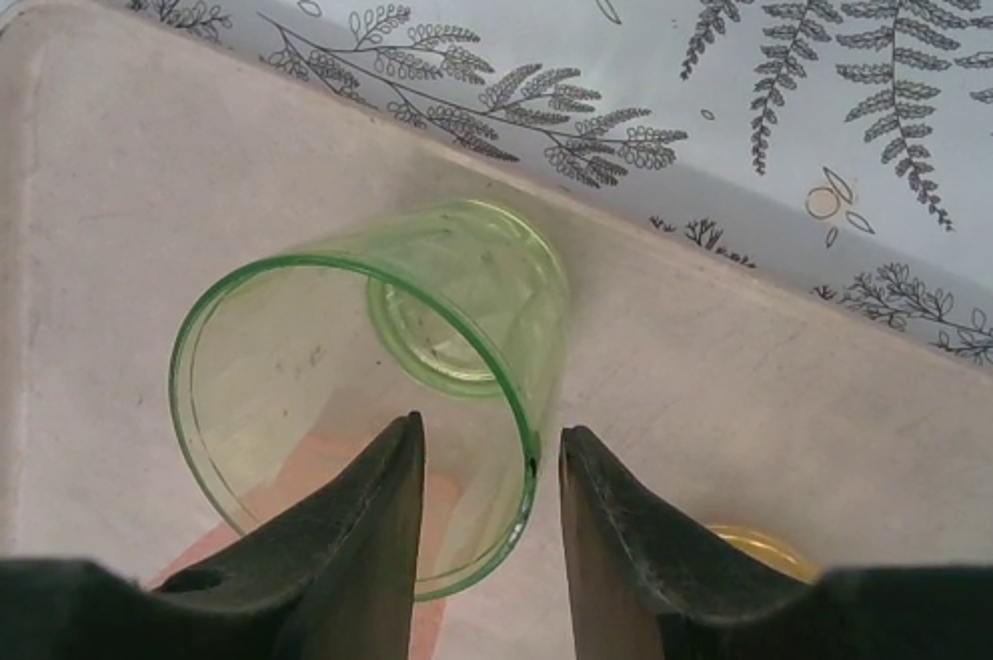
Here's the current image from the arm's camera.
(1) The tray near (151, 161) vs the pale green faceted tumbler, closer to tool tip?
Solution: the pale green faceted tumbler
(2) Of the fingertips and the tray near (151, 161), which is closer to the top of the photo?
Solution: the tray near (151, 161)
